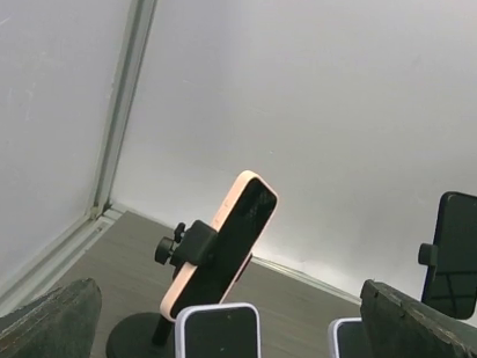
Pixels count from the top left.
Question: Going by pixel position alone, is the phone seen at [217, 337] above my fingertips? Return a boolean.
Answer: False.

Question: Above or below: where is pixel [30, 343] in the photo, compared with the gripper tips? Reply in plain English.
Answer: In the photo, pixel [30, 343] is below the gripper tips.

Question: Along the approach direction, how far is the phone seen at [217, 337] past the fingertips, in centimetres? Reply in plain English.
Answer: Looking down the gripper's axis, the fingertips are behind the phone seen at [217, 337] by 8.7 cm.

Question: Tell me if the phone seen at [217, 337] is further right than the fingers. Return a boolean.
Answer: False

